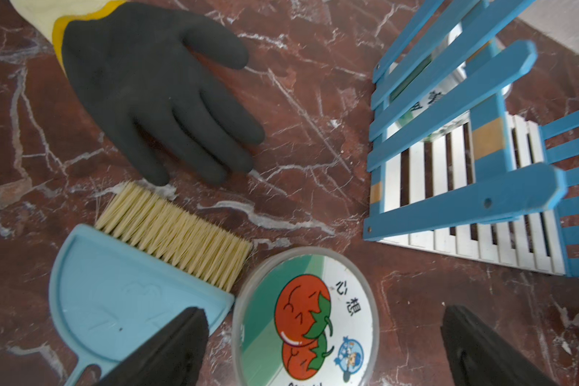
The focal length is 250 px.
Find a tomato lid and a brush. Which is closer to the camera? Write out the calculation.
Tomato lid: at (305, 315), depth ~ 13.5 cm
Brush: at (141, 219), depth ~ 18.6 cm
Comparison: 13.5 < 18.6
Closer to the camera: tomato lid
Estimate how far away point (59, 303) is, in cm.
16.0
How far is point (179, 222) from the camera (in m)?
0.193
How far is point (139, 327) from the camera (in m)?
0.171
